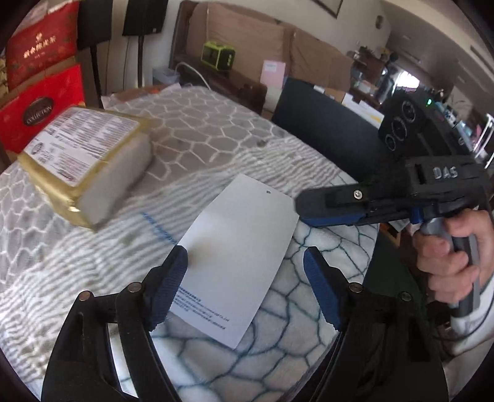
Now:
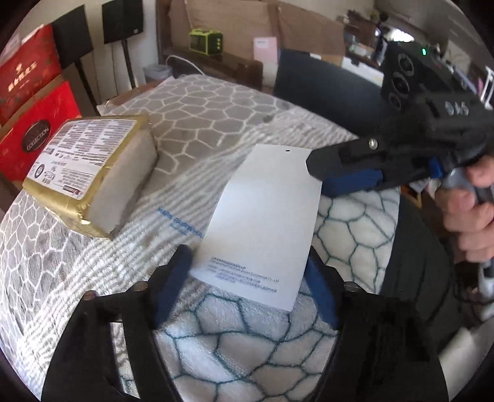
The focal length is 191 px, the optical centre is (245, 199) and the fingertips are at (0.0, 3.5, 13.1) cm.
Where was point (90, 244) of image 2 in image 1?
[73, 232]
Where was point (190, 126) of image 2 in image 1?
[187, 138]
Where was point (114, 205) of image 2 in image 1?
[104, 199]
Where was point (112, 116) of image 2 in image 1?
[116, 113]
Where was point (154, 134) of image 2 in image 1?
[152, 138]
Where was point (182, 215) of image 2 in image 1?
[166, 221]
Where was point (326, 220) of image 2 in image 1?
[301, 247]
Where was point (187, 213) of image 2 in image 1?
[171, 221]
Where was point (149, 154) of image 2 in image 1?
[144, 157]
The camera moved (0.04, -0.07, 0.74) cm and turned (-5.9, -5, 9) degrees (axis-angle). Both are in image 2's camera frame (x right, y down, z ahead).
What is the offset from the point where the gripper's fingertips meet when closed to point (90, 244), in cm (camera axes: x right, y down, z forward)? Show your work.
In image 1: (73, 232)
Lens distortion: too large to triangulate
Depth by eye ≈ 11.4 cm
Right of the camera ≈ -12.6 cm
Down from the camera ≈ 3.6 cm
From the fingertips = (right, down, depth) - fingertips = (-12.6, 3.6, 11.4) - (0.0, 3.5, 13.1) = (-12.6, 0.1, -1.7) cm
Between the fingers? no
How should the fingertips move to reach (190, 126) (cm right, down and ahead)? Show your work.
In image 1: (187, 138)
Lens distortion: small
With the camera's turn undone = (187, 138) rotated by (5.9, 5, -9) degrees = (193, 126)
Disparity in x = 193 - 190 = 3 px, too small to triangulate
Depth by eye ≈ 20.0 cm
Right of the camera ≈ -6.3 cm
Down from the camera ≈ -8.2 cm
From the fingertips = (right, down, depth) - fingertips = (-6.3, -8.2, 20.0) - (0.0, 3.5, 13.1) = (-6.3, -11.7, 6.9) cm
Between the fingers? no
